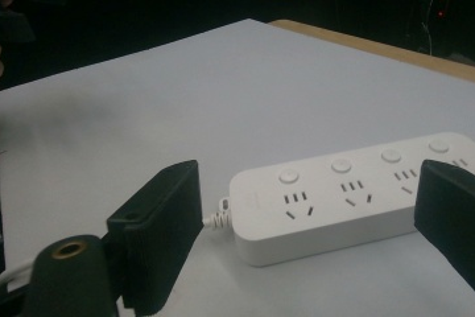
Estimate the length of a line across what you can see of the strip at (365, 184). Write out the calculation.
Physical size ≈ 7.3 cm
Edge pixels: (358, 149), (378, 238)
Size in the image = √((378 − 358)² + (238 − 149)²) = 91 px
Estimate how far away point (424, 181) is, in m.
0.09
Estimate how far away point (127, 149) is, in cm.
31.1
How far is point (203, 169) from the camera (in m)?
0.28
